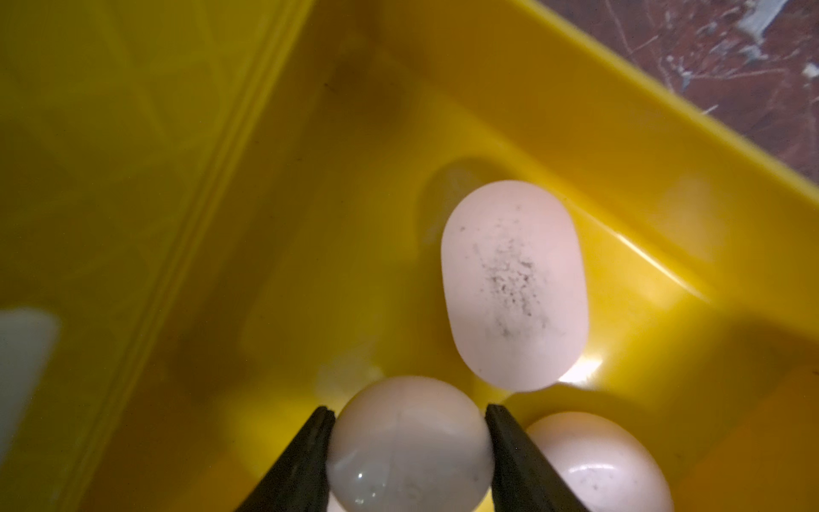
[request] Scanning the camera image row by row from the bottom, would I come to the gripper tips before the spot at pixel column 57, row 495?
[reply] No.
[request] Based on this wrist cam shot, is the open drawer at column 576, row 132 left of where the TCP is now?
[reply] No.
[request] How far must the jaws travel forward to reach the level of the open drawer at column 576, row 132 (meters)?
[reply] Close to 0.016 meters.
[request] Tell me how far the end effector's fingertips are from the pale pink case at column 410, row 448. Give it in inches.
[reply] My estimate: 0.9 inches.
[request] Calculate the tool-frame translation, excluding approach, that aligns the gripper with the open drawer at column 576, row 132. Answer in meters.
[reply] Go 0.042 meters right and 0.081 meters up.
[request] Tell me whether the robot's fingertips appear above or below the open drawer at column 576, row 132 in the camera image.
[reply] In the camera image, the robot's fingertips are below the open drawer at column 576, row 132.
